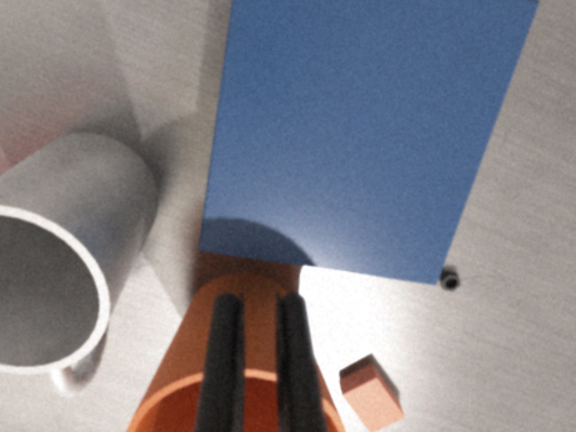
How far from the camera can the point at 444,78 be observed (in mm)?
191

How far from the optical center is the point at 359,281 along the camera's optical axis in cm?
27.6

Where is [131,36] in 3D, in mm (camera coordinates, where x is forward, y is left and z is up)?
(220, 69, 79)

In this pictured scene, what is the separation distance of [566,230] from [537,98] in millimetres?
76

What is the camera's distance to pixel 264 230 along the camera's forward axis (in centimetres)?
21.1

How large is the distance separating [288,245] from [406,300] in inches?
4.03

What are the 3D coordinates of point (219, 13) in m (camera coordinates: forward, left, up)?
(0.219, 0.030, 0.089)

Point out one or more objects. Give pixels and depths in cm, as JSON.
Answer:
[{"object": "mug", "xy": [28, 271], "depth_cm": 21.9}, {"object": "cup", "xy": [175, 413], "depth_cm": 23.7}, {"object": "block", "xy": [370, 398], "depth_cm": 29.3}, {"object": "box", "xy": [354, 111], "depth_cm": 19.4}, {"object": "nut", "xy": [452, 284], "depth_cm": 27.8}]

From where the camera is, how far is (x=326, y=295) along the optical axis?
0.913 ft

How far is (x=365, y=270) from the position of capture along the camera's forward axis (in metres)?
0.22

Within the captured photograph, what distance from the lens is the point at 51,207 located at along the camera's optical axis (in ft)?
0.52

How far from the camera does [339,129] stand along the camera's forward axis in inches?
7.71

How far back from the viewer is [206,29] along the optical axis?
22.1 cm
